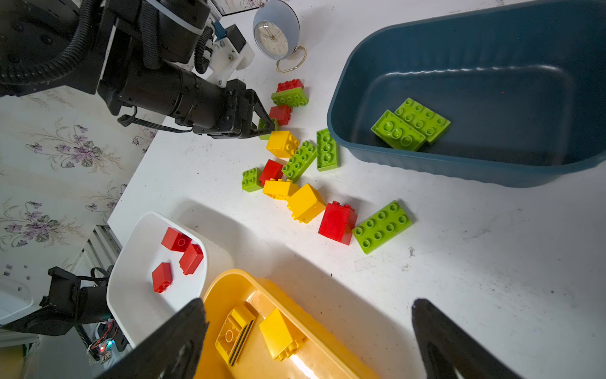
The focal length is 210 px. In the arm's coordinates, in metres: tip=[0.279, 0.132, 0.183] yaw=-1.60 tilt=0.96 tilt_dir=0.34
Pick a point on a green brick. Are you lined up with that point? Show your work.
Green brick: pixel (390, 220)
Going straight down, the gripper lands at: (377, 294)
Gap right in the picture: about 0.026 m
Gap up in the picture: about 0.074 m
Picture right, in the arm's axes = (cos(yaw), sin(yaw)) = (cos(-1.60), sin(-1.60)) = (-0.029, -1.000)
Picture up, in the arm's axes = (-sin(yaw), cos(yaw)) = (1.000, -0.029)
Move = gap right * picture right + gap up * picture up = 0.026 * (-0.029, -1.000) + 0.074 * (1.000, -0.029) = (0.073, -0.028) m
Target = tip + move = (0.279, 0.132) + (0.073, -0.028) = (0.352, 0.104) m
Length of the move = sqrt(0.073^2 + (-0.028)^2) = 0.078 m
Lined up (within 0.02 m)? 0.078 >= 0.02, so no
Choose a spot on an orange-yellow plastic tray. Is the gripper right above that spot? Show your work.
Orange-yellow plastic tray: pixel (230, 291)
Going straight down, the gripper lands at: (377, 294)
Gap right in the picture: about -0.187 m
Gap up in the picture: about 0.004 m
Picture right, in the arm's axes = (cos(yaw), sin(yaw)) = (cos(-1.60), sin(-1.60)) = (-0.029, -1.000)
Picture up, in the arm's axes = (-sin(yaw), cos(yaw)) = (1.000, -0.029)
Move = gap right * picture right + gap up * picture up = -0.187 * (-0.029, -1.000) + 0.004 * (1.000, -0.029) = (0.009, 0.187) m
Target = tip + move = (0.279, 0.132) + (0.009, 0.187) = (0.288, 0.319) m
Length of the move = sqrt(0.009^2 + 0.187^2) = 0.187 m
Lined up (within 0.02 m)? 0.187 >= 0.02, so no
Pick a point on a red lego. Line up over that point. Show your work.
Red lego: pixel (339, 217)
Going straight down, the gripper lands at: (377, 294)
Gap right in the picture: about -0.028 m
Gap up in the picture: about 0.079 m
Picture right, in the arm's axes = (cos(yaw), sin(yaw)) = (cos(-1.60), sin(-1.60)) = (-0.029, -1.000)
Picture up, in the arm's axes = (-sin(yaw), cos(yaw)) = (1.000, -0.029)
Move = gap right * picture right + gap up * picture up = -0.028 * (-0.029, -1.000) + 0.079 * (1.000, -0.029) = (0.080, 0.026) m
Target = tip + move = (0.279, 0.132) + (0.080, 0.026) = (0.359, 0.158) m
Length of the move = sqrt(0.080^2 + 0.026^2) = 0.084 m
Lined up before the move (within 0.02 m)? 0.084 >= 0.02, so no
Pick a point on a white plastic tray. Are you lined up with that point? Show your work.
White plastic tray: pixel (142, 308)
Going straight down, the gripper lands at: (377, 294)
Gap right in the picture: about -0.405 m
Gap up in the picture: about -0.024 m
Picture right, in the arm's axes = (cos(yaw), sin(yaw)) = (cos(-1.60), sin(-1.60)) = (-0.029, -1.000)
Picture up, in the arm's axes = (-sin(yaw), cos(yaw)) = (1.000, -0.029)
Move = gap right * picture right + gap up * picture up = -0.405 * (-0.029, -1.000) + (-0.024) * (1.000, -0.029) = (-0.012, 0.406) m
Target = tip + move = (0.279, 0.132) + (-0.012, 0.406) = (0.267, 0.538) m
Length of the move = sqrt((-0.012)^2 + 0.406^2) = 0.406 m
Lined up (within 0.02 m)? 0.406 >= 0.02, so no
